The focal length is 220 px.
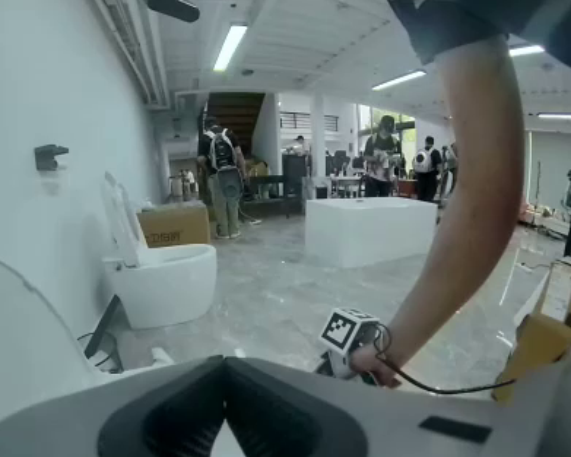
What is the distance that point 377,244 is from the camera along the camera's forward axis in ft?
6.802

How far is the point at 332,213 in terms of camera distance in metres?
2.056

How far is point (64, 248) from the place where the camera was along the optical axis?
0.748 m

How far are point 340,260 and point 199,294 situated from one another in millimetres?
1239

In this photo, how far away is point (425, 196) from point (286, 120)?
2807mm

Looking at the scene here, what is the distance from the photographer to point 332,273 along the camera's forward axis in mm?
1832

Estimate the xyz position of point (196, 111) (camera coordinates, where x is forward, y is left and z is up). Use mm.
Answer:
(3731, 1585, 2294)

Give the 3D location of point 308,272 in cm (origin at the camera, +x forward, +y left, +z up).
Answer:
(183.6, -19.9, -36.0)

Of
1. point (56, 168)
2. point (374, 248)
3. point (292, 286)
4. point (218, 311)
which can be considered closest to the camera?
point (56, 168)

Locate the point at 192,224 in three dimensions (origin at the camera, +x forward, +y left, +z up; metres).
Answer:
(1.498, 0.674, 0.039)

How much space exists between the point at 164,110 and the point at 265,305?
13.277 feet

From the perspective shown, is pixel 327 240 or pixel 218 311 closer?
pixel 218 311

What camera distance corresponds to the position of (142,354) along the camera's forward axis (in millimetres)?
846

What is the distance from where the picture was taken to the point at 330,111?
4.332m

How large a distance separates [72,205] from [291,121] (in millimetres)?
4068

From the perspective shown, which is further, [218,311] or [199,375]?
[218,311]

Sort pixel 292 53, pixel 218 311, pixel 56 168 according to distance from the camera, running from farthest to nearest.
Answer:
pixel 292 53 > pixel 218 311 > pixel 56 168

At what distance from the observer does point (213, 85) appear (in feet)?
11.293

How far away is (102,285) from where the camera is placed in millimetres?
1131

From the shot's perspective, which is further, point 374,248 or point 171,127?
point 171,127

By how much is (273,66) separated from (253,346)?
4.225m

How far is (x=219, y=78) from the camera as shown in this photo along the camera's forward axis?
341.8cm

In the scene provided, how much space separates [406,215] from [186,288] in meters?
2.102
